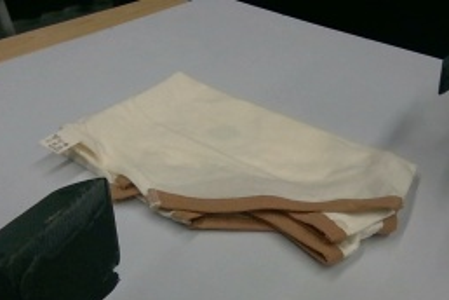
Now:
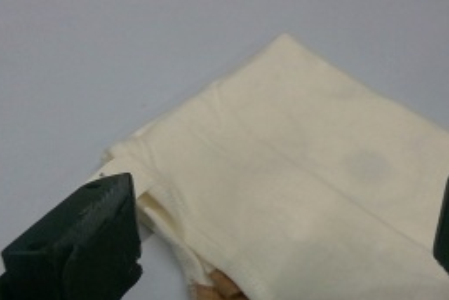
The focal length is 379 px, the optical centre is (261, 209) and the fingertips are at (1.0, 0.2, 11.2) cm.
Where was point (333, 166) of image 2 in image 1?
[201, 133]
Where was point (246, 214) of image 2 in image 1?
[143, 155]
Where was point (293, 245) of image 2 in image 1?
[168, 165]
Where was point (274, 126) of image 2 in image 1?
[166, 116]
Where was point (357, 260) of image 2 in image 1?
[205, 170]
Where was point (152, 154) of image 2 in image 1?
[87, 128]
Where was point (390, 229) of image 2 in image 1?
[230, 158]
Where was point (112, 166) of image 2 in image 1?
[62, 133]
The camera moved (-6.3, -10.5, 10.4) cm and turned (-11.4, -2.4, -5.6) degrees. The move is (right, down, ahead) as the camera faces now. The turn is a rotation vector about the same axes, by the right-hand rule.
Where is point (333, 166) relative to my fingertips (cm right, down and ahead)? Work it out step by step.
Same point in image 1: (201, 133)
Lens distortion: small
Corrected for the turn = (201, 133) rotated by (11.4, 2.4, 5.6) degrees = (226, 46)
Disparity in y = 46 − 166 = -120 px
Pixels from centre = 46 − 209 = -163 px
Depth = (focal length × move down − pixels from centre × move ahead) / disparity = (379 × (-10.5) − (-163) × 10.4) / (-120) = (-3979.5 − (-1695.2)) / (-120) = -2284.3 / (-120) = 19.0 cm
Right of the camera = (x − centre x) × depth / focal length = (333 − 261) × 19.0 / 379 = 3.6 cm
Down from the camera = (y − centre y) × depth / focal length = (166 − 209) × 19.0 / 379 = -2.2 cm
From the fingertips = (right, down, depth) − fingertips = (3.6, -2.2, 19.0) − (1.0, 0.2, 11.2) = (2.6, -2.4, 7.8) cm
Between the fingers? no
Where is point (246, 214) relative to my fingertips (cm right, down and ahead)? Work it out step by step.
Same point in image 1: (143, 155)
Lens distortion: small
Corrected for the turn = (143, 155) rotated by (11.4, 2.4, 5.6) degrees = (164, 65)
Disparity in y = 65 − 214 = -149 px
Pixels from centre = 65 − 209 = -144 px
Depth = (focal length × move down − pixels from centre × move ahead) / disparity = (379 × (-10.5) − (-144) × 10.4) / (-149) = (-3979.5 − (-1497.6)) / (-149) = -2481.9 / (-149) = 16.7 cm
Right of the camera = (x − centre x) × depth / focal length = (246 − 261) × 16.7 / 379 = -0.7 cm
Down from the camera = (y − centre y) × depth / focal length = (214 − 209) × 16.7 / 379 = 0.2 cm
From the fingertips = (right, down, depth) − fingertips = (-0.7, 0.2, 16.7) − (1.0, 0.2, 11.2) = (-1.7, 0.0, 5.5) cm
Between the fingers? no
